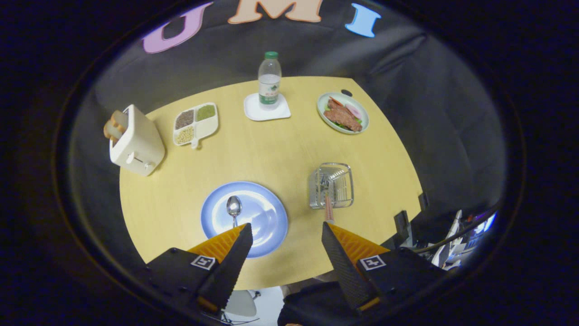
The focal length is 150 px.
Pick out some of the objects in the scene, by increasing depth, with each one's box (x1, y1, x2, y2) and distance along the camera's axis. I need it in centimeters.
plastic bottle: [258, 51, 281, 110]; 29.1 cm
metal spoon: [226, 196, 242, 228]; 32.1 cm
blue plate: [200, 182, 288, 258]; 33.2 cm
white divided dish: [173, 102, 218, 149]; 37.1 cm
white divided dish: [244, 93, 291, 121]; 43.3 cm
cooked meat: [324, 100, 362, 131]; 44.9 cm

